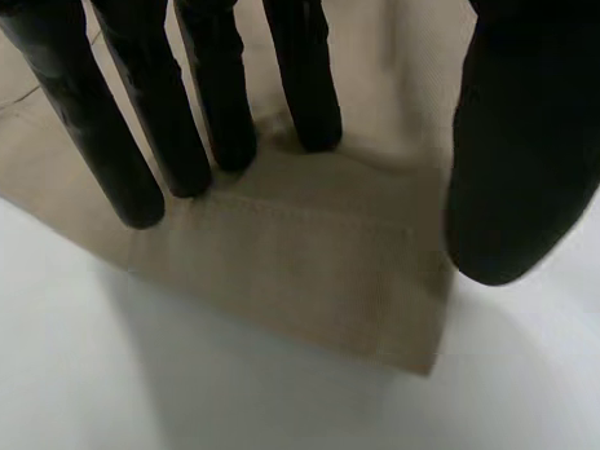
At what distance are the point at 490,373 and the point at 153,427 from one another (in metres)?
0.188

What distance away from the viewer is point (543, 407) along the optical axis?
0.260 meters

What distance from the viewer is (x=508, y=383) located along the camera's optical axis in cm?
26.8

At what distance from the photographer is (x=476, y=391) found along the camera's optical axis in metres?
0.267

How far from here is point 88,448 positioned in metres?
0.269

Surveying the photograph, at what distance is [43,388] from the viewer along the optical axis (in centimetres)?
29.1

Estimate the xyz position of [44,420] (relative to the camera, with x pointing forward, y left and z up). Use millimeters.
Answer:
(280, 146, -112)

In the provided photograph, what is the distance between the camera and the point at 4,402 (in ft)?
0.944

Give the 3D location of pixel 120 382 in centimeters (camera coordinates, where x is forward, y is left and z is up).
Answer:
(28.9, 10.5, -9.2)

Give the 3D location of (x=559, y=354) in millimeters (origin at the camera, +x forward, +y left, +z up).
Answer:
(276, -143, -72)

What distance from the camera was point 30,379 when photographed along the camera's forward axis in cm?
29.5

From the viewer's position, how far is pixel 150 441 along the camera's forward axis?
26.9cm

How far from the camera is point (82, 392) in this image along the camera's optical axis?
28.8 cm
